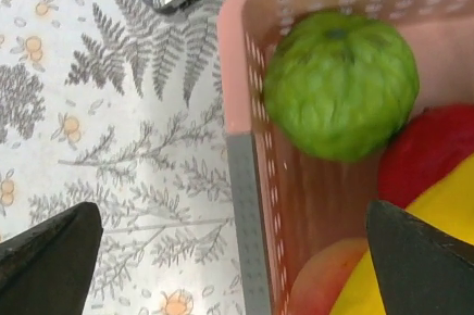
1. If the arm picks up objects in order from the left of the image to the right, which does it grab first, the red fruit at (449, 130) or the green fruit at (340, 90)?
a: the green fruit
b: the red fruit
a
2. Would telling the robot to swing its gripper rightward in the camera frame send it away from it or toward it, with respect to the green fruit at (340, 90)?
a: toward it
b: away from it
a
